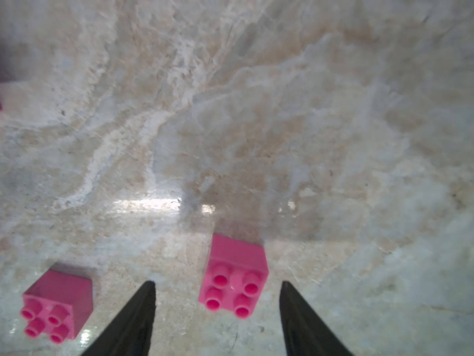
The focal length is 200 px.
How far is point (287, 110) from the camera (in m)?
0.094
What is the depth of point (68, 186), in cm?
11.6
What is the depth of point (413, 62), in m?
0.084
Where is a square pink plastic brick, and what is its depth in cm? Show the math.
Location: (236, 270)
Edges: (206, 270), (263, 285)
Size in the image = sqrt((263 - 206)^2 + (285 - 270)^2) = 59 px
Physical size ≈ 3.0 cm
Distance from the camera = focal length * physical size / size in the image = 200 * 3.0 / 59 = 10.2 cm
